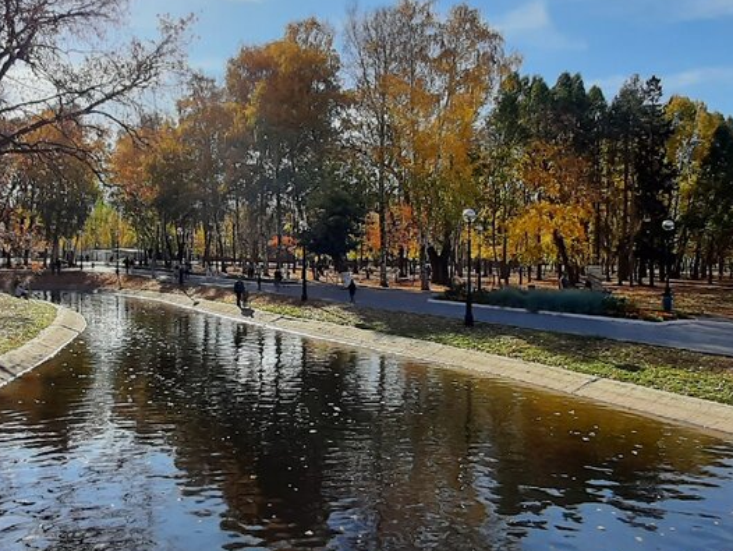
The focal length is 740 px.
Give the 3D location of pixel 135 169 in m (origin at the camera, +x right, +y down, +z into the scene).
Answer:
(-16.83, -7.69, 51.85)

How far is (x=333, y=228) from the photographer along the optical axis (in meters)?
56.8

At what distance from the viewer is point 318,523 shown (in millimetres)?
9513

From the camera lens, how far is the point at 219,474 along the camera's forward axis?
11317mm

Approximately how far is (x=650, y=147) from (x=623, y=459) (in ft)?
140

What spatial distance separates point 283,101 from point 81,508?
4486 centimetres

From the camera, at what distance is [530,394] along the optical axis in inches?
754

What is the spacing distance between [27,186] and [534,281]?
4097 centimetres

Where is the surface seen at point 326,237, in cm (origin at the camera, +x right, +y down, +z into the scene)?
(-333, -296, 5718)

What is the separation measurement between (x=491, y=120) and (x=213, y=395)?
3715 cm

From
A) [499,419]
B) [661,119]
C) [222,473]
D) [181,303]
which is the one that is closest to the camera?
[222,473]

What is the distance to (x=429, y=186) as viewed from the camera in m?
40.5

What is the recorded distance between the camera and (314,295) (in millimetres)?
42624

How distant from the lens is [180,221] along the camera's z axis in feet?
197

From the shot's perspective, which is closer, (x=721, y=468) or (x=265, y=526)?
(x=265, y=526)

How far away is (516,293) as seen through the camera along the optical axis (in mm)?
35448

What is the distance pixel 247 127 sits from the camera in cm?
5292

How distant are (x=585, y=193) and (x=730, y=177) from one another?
576 inches

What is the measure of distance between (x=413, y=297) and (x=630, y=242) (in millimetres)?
20361

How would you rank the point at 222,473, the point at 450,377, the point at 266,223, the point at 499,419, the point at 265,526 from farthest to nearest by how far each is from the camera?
1. the point at 266,223
2. the point at 450,377
3. the point at 499,419
4. the point at 222,473
5. the point at 265,526

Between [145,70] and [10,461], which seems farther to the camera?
[145,70]

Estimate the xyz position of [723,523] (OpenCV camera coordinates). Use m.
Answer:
(4.55, 3.20, 10.21)

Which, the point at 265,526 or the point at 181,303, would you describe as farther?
the point at 181,303
